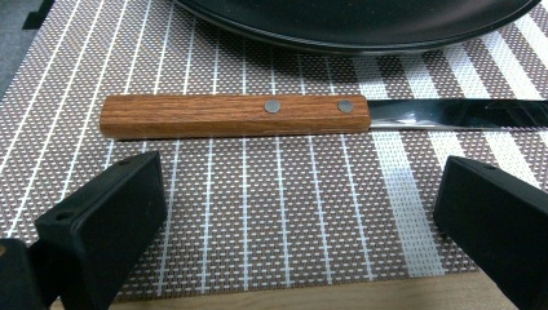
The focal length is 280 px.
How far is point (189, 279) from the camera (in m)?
0.085
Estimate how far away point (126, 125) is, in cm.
9.8
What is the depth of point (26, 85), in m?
0.121
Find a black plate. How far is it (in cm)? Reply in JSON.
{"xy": [335, 26], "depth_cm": 12.3}
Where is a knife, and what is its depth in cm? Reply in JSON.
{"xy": [140, 116], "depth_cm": 9.9}
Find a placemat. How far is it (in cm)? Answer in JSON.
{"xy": [301, 209], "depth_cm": 9.6}
